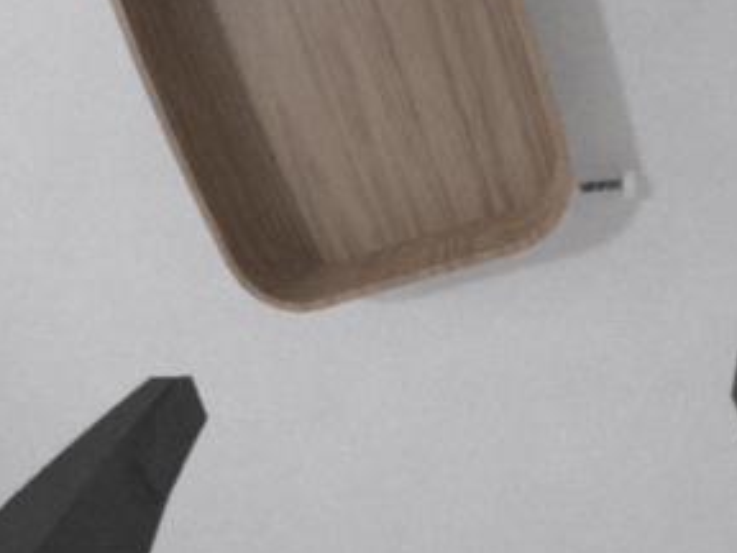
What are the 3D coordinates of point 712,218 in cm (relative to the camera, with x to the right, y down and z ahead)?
(22.0, -4.1, 37.3)

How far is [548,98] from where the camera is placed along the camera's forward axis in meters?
0.31

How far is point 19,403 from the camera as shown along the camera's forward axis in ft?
5.00

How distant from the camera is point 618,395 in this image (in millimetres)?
1147

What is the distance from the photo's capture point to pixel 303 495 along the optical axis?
1.44 metres

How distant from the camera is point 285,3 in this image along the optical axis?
1.225 ft

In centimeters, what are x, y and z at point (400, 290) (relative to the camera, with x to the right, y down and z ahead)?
(2.2, 1.0, 44.6)

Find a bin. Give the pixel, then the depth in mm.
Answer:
(344, 52), 379 mm

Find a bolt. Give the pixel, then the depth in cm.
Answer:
(612,185), 36.8 cm

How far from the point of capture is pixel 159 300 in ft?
1.62

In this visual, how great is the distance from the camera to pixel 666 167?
367 mm

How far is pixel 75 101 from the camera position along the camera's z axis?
1.427 ft
